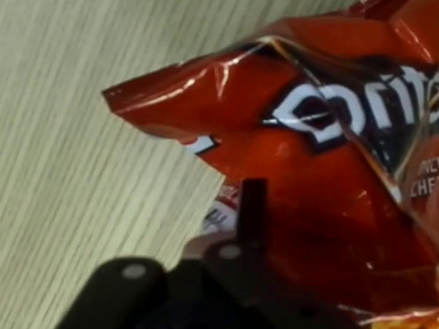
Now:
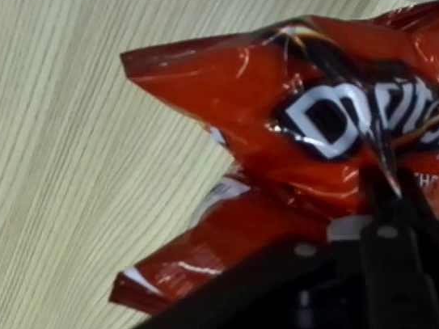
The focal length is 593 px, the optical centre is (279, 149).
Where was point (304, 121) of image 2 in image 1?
moved
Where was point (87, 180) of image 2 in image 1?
out of view
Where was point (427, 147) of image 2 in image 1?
moved
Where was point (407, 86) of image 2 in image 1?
moved
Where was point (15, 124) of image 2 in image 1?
hidden
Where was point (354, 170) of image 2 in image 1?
moved
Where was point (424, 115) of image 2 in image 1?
moved
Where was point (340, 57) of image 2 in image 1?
moved
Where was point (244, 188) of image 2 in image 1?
moved
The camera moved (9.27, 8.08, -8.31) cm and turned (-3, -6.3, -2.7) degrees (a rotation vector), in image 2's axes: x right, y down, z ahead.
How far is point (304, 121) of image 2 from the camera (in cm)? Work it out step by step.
In image 1: it moved, so can't triangulate
Depth by eye ≈ 14.5 cm
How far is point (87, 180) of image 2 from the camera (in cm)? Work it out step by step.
In image 1: out of view, so can't triangulate
Depth by eye ≈ 39.3 cm
